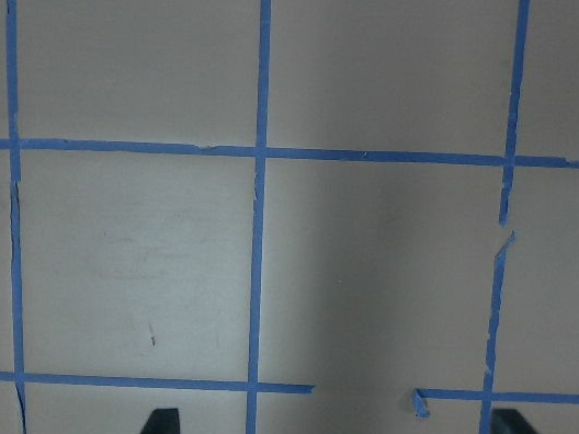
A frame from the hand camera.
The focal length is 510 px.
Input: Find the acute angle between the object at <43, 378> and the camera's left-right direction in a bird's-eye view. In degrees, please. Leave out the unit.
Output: 2
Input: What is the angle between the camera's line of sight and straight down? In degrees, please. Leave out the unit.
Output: 5
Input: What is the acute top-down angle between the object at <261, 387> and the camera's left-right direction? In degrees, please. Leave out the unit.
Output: 0
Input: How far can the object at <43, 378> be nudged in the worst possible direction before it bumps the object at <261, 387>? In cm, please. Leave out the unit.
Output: 1.1
